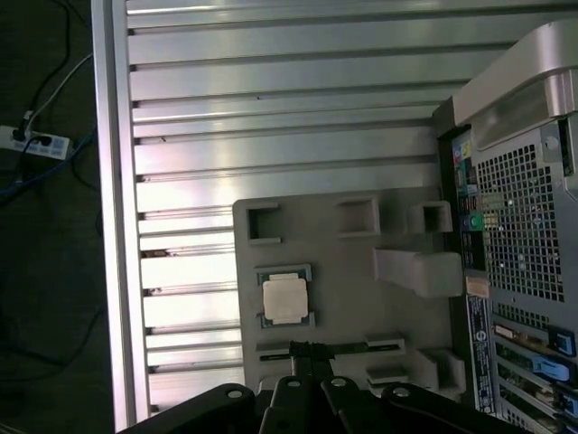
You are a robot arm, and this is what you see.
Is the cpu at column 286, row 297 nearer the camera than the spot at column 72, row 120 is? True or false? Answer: True.
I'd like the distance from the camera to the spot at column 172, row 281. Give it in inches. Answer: 14.6 inches.
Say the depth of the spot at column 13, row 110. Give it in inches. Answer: 46.5 inches.
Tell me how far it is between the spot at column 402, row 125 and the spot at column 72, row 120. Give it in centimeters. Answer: 119.1 centimeters.
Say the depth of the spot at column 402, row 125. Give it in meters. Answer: 0.382 meters.
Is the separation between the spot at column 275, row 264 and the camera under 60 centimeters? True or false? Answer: True.
